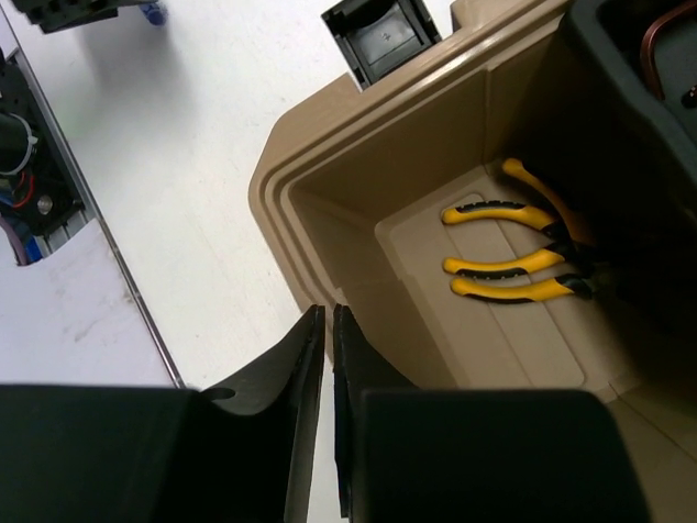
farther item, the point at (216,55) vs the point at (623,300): point at (216,55)
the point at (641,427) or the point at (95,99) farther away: point at (95,99)
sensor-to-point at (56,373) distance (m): 0.46
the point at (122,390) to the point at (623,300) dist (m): 0.34
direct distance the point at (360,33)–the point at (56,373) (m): 0.46
